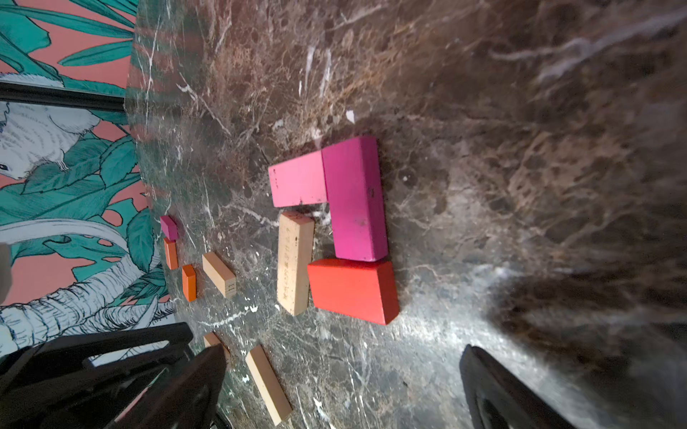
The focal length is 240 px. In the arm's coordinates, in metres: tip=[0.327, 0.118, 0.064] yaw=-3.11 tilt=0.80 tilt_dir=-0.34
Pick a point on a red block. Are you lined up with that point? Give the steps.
Red block: pixel (351, 286)
Where the gripper would land if it went straight down: (408, 304)
Offset right in the picture ~ -0.029 m
Offset up in the picture ~ 0.006 m
Picture right, in the arm's axes = (cos(yaw), sin(yaw)) = (cos(-3.11), sin(-3.11)) = (-1.000, -0.032)
Picture up, in the arm's axes = (-sin(yaw), cos(yaw)) = (0.032, -1.000)
Move = offset right * picture right + offset up * picture up = -0.029 * (-1.000, -0.032) + 0.006 * (0.032, -1.000) = (0.029, -0.005) m
Goal = tip + move = (0.327, 0.118) + (0.029, -0.005) = (0.356, 0.113) m
Distance to move = sqrt(0.029**2 + (-0.005)**2) = 0.029 m
Lined up (within 0.02 m)? 0.029 >= 0.02, so no
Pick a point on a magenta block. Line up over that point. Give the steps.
Magenta block: pixel (349, 158)
Where the gripper would land if it went straight down: (408, 304)
Offset right in the picture ~ -0.029 m
Offset up in the picture ~ 0.074 m
Picture right, in the arm's axes = (cos(yaw), sin(yaw)) = (cos(-3.11), sin(-3.11)) = (-1.000, -0.032)
Picture up, in the arm's axes = (-sin(yaw), cos(yaw)) = (0.032, -1.000)
Move = offset right * picture right + offset up * picture up = -0.029 * (-1.000, -0.032) + 0.074 * (0.032, -1.000) = (0.031, -0.073) m
Goal = tip + move = (0.327, 0.118) + (0.031, -0.073) = (0.358, 0.045) m
Distance to move = sqrt(0.031**2 + (-0.073)**2) = 0.079 m
Already lined up (within 0.02 m)? 0.079 >= 0.02, so no
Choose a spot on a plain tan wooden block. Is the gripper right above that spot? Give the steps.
Plain tan wooden block: pixel (297, 225)
Where the gripper would land if it went straight down: (408, 304)
Offset right in the picture ~ -0.078 m
Offset up in the picture ~ 0.032 m
Picture right, in the arm's axes = (cos(yaw), sin(yaw)) = (cos(-3.11), sin(-3.11)) = (-1.000, -0.032)
Picture up, in the arm's axes = (-sin(yaw), cos(yaw)) = (0.032, -1.000)
Move = offset right * picture right + offset up * picture up = -0.078 * (-1.000, -0.032) + 0.032 * (0.032, -1.000) = (0.079, -0.030) m
Goal = tip + move = (0.327, 0.118) + (0.079, -0.030) = (0.406, 0.088) m
Distance to move = sqrt(0.079**2 + (-0.030)**2) = 0.085 m
Lined up (within 0.02 m)? 0.085 >= 0.02, so no
